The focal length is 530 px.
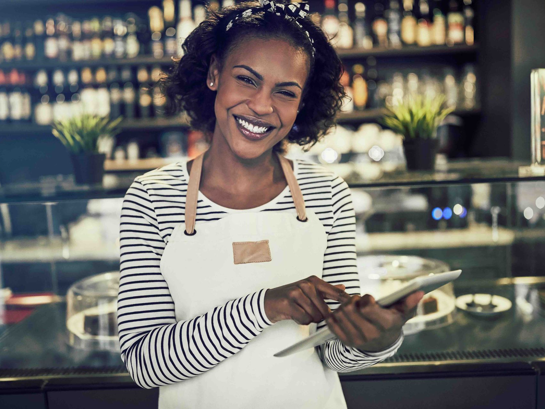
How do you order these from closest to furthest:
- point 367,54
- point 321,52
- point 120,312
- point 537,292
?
point 120,312
point 321,52
point 537,292
point 367,54

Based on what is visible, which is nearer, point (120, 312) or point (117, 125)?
point (120, 312)

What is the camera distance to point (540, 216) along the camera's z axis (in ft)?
4.91

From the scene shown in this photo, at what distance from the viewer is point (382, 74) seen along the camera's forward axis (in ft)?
11.7

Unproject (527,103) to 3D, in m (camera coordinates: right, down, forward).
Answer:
(1.42, -0.56, 3.00)

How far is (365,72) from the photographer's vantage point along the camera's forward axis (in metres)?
3.51

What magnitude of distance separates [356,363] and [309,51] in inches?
23.4

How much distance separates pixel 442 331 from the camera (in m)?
1.35

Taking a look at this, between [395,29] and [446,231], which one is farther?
[395,29]

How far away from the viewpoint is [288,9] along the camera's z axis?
1.04 metres

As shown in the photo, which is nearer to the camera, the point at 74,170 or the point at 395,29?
the point at 74,170

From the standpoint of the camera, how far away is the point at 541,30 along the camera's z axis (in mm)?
2908

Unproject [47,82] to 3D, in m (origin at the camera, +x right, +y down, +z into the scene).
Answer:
(-1.48, -0.80, 3.49)

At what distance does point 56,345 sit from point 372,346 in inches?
34.2

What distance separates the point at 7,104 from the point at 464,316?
318 centimetres

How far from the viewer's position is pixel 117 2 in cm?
339

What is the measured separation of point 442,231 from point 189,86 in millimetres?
913

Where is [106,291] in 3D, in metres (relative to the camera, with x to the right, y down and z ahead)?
(-0.43, 0.23, 1.39)

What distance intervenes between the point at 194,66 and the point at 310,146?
330 millimetres

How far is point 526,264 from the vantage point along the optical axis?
62.6 inches

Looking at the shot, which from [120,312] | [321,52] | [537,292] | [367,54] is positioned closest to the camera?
[120,312]

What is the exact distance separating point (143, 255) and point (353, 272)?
410mm

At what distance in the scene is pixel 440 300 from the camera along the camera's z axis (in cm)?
146
